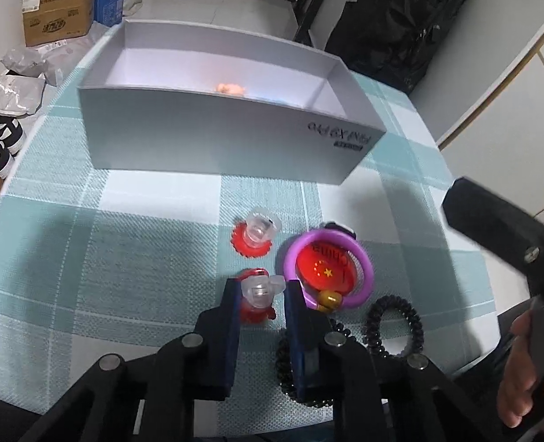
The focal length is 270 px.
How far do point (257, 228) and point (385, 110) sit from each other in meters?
0.272

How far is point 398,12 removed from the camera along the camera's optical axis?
1.169 feet

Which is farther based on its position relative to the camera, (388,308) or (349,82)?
(349,82)

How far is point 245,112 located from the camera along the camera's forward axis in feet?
0.433

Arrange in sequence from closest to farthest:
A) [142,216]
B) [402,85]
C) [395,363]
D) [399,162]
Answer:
1. [395,363]
2. [142,216]
3. [399,162]
4. [402,85]

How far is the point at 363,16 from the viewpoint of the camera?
43.2cm

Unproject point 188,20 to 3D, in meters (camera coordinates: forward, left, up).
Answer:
(1.101, 0.429, 1.067)

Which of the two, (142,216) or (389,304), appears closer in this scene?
(142,216)

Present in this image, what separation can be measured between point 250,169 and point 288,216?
39 millimetres

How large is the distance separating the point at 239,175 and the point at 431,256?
177 millimetres

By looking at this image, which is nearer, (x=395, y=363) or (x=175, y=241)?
(x=395, y=363)

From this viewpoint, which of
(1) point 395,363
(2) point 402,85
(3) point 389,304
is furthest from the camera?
(2) point 402,85

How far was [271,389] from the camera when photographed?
120 millimetres

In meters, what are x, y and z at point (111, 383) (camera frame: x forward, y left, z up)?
(0.054, 0.043, -0.044)

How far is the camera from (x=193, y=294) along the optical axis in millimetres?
132

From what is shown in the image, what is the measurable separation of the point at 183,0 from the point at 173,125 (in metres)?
1.843

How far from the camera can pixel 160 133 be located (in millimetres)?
133

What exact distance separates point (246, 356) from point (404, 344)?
0.366 ft

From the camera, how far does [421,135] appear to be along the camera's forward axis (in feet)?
1.035

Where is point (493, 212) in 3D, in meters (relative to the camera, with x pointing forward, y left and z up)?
(0.070, -0.076, 0.003)

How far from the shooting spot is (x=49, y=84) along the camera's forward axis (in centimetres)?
62.0

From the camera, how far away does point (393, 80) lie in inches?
18.32

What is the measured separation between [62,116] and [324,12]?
138.6 cm
